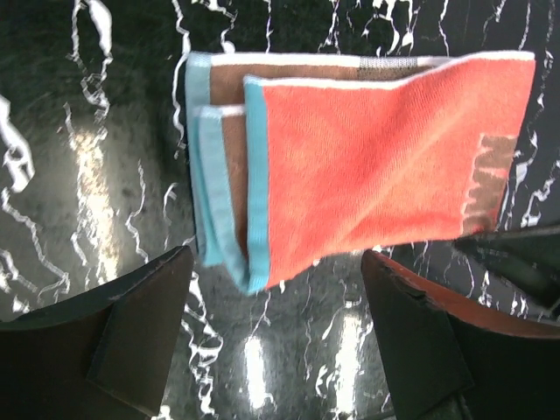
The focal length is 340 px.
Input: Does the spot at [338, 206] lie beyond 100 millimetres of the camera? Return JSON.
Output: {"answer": true}
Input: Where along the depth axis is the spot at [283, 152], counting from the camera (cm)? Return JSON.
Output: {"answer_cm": 21}
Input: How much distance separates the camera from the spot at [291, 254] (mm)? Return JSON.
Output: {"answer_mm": 219}
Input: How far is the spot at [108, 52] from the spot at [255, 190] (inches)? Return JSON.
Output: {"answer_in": 4}
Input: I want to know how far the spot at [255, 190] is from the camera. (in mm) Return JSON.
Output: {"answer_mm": 207}
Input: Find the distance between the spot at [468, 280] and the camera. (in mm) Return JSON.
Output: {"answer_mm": 337}
